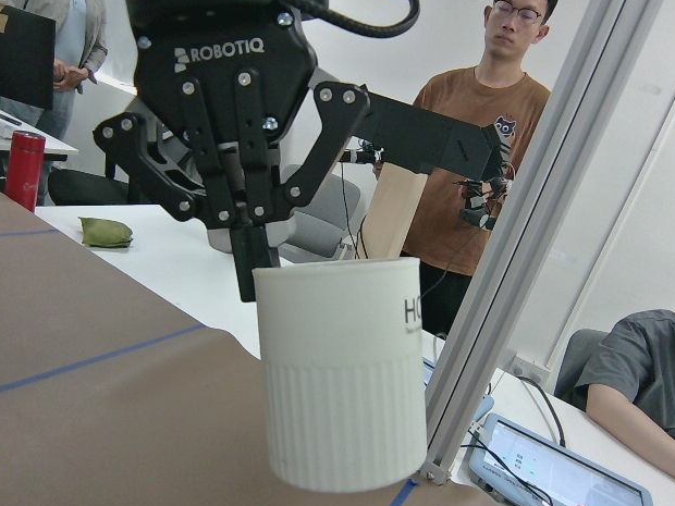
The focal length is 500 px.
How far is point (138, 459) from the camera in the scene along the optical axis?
51.5cm

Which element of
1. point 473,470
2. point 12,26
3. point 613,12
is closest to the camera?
point 613,12

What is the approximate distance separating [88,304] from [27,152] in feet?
1.73

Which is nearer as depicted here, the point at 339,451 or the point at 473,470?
the point at 339,451

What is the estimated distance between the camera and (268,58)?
213 mm

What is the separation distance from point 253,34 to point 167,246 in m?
1.23

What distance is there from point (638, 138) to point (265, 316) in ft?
7.79

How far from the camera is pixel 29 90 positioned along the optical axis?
5.868 feet

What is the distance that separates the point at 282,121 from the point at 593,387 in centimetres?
126.5

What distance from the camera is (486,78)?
163.9cm

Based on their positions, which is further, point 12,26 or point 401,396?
point 12,26

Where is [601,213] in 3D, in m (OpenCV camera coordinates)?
(1.168, -0.174, 2.220)

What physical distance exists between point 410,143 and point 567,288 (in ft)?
4.82

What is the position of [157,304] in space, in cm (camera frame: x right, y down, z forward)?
(-29.9, 8.5, 83.7)

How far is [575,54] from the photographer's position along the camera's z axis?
1.618 feet

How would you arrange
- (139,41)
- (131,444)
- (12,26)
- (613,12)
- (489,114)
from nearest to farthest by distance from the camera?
(139,41) < (613,12) < (131,444) < (489,114) < (12,26)

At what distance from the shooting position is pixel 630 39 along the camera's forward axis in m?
0.47

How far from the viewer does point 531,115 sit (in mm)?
1586

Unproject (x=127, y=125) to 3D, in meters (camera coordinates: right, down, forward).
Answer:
(-0.092, -0.056, 0.221)

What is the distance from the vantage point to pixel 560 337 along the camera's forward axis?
7.791 feet

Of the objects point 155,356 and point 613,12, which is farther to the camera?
point 155,356

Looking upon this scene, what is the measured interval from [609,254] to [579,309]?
0.931ft

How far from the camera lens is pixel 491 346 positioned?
1.860ft
